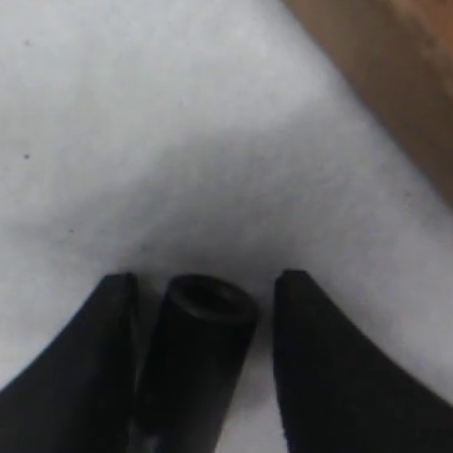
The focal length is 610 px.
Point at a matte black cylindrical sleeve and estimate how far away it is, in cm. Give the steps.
Location: (202, 336)
Opposite edges: (146, 363), (232, 390)
Apparent span = sqrt((232 - 146)^2 + (390 - 363)^2) = 90 px
Actual span ≈ 1.6 cm
Depth = focal length * actual span / apparent span = 610 * 1.6 / 90 = 10.8 cm
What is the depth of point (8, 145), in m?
0.117
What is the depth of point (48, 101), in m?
0.116
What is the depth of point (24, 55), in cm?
11.4
